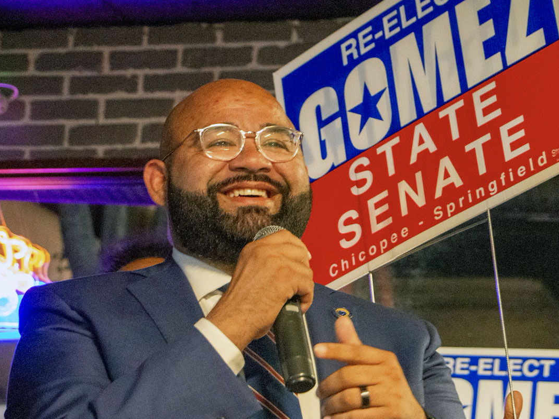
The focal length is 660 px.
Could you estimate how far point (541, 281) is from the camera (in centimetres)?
238

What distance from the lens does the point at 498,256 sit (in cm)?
245

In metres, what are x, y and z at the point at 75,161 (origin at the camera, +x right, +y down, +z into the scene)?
(-0.88, -0.21, 2.86)

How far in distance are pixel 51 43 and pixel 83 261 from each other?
41.8 inches

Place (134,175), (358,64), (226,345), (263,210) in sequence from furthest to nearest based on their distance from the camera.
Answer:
(134,175)
(358,64)
(263,210)
(226,345)

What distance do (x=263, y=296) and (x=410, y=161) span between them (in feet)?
3.62

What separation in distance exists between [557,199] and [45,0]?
7.48 ft

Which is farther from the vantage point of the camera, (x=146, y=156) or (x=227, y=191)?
(x=146, y=156)

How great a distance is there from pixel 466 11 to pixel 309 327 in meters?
1.19

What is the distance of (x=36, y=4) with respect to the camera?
9.57 ft

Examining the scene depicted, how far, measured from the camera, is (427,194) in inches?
76.9

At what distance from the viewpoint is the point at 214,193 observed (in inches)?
55.6

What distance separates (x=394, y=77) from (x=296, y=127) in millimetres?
351

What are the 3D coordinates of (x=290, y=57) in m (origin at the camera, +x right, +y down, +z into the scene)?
(0.05, -0.67, 2.88)

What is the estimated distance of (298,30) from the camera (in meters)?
2.91

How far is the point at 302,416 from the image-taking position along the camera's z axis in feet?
3.84

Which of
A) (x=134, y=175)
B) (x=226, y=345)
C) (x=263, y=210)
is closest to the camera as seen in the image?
(x=226, y=345)

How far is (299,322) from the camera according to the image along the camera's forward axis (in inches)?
40.0

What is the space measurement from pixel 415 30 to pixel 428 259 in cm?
87

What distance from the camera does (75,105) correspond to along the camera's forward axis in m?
3.00

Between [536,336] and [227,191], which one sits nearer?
[227,191]

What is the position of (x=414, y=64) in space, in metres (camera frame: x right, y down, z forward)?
(0.42, -0.45, 2.04)

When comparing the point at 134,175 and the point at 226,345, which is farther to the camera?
the point at 134,175
